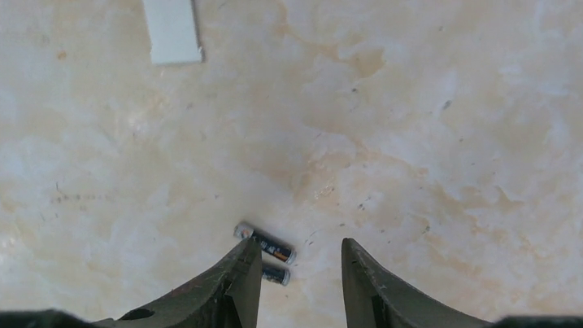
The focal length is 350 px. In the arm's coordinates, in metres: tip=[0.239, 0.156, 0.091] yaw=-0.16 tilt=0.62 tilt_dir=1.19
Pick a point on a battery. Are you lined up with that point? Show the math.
Battery: pixel (273, 246)
Where the gripper would land if lowered straight down: (282, 198)
Offset right in the image ~ -0.006 m
Offset up in the image ~ -0.029 m
Image right, in the arm's axes = (cos(yaw), sin(yaw)) = (cos(-0.16), sin(-0.16)) = (0.987, -0.159)
Image up, in the arm's axes = (-sin(yaw), cos(yaw)) = (0.159, 0.987)
Move = offset right * image right + offset up * image up = -0.006 * (0.987, -0.159) + (-0.029) * (0.159, 0.987) = (-0.011, -0.028) m
New position = tip + move = (0.239, 0.156) + (-0.011, -0.028) = (0.228, 0.128) m
Length of the move = sqrt((-0.011)**2 + (-0.028)**2) = 0.030 m
Lined up (within 0.02 m)? 0.030 >= 0.02, so no
